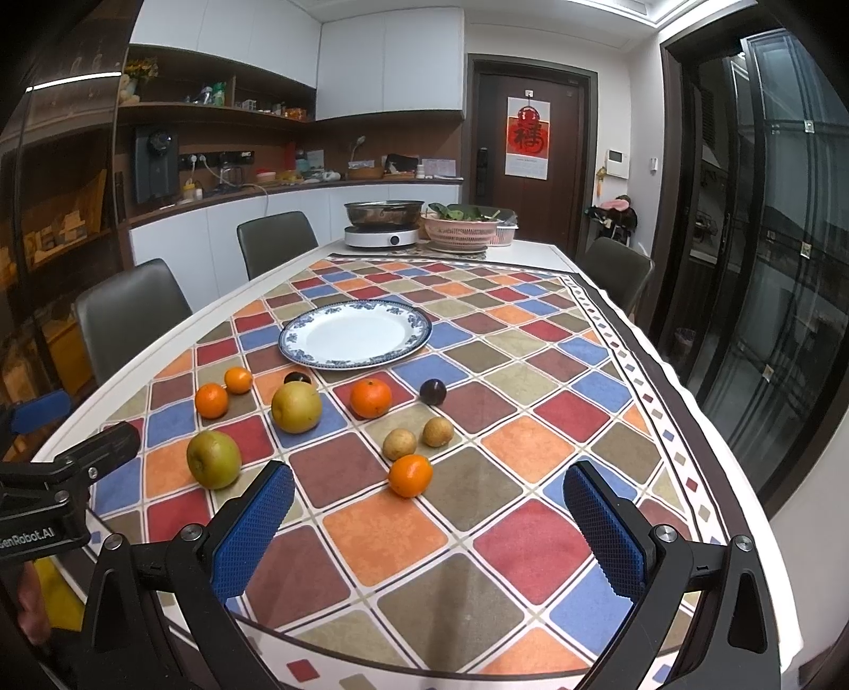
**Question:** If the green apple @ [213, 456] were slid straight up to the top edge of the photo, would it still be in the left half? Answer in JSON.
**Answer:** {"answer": "yes"}

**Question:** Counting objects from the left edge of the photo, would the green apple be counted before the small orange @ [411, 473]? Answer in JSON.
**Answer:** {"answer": "yes"}

